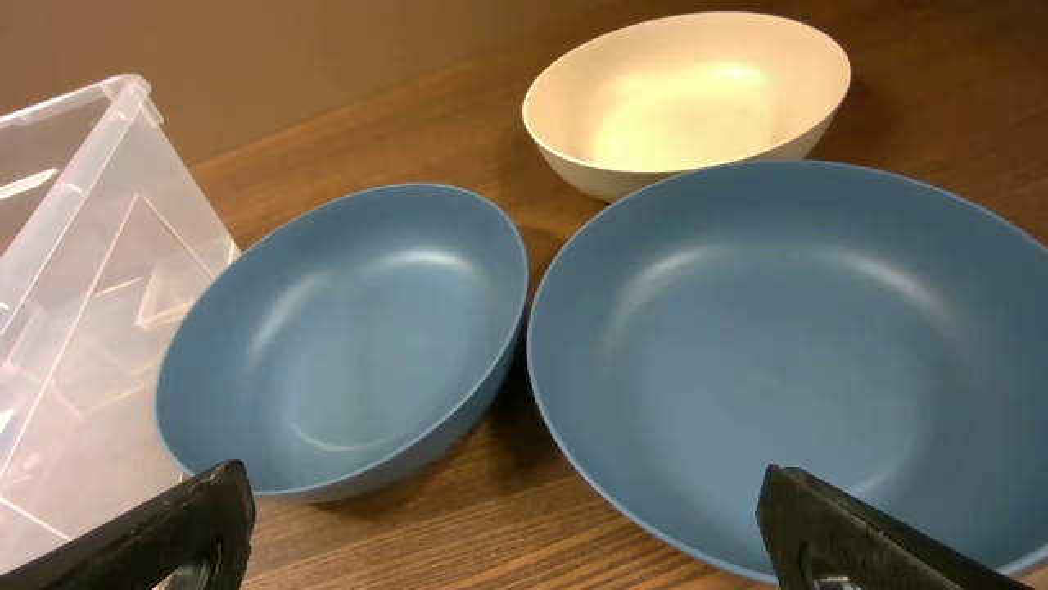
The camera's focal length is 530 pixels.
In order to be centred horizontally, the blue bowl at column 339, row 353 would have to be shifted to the right.
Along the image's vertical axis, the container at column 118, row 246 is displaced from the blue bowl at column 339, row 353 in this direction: up.
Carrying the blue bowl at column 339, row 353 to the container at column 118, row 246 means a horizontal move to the left in the frame.
